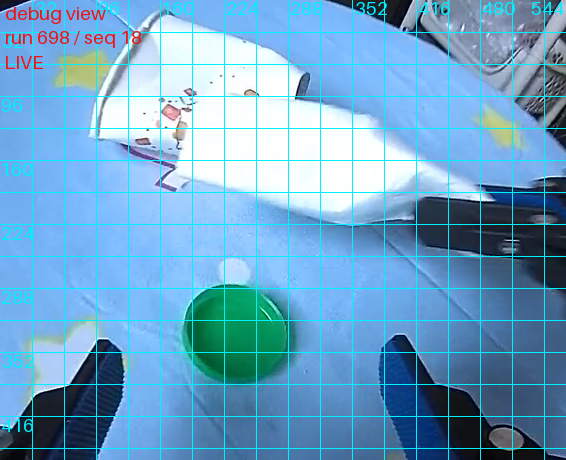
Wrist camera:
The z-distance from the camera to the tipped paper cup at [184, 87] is 7.4 inches.
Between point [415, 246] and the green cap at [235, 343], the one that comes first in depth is the green cap at [235, 343].
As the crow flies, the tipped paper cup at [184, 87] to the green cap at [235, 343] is 4.2 inches.
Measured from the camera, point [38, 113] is 8.0 inches away.
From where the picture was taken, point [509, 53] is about 29.1 inches away.
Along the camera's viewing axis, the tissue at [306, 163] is 6.3 inches out.
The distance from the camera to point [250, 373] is 6.3 inches.
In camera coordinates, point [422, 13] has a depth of 35.3 inches.
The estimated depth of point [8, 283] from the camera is 6.0 inches.
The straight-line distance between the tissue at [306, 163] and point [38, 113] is 5.5 inches.
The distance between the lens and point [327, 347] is 7.0 inches.
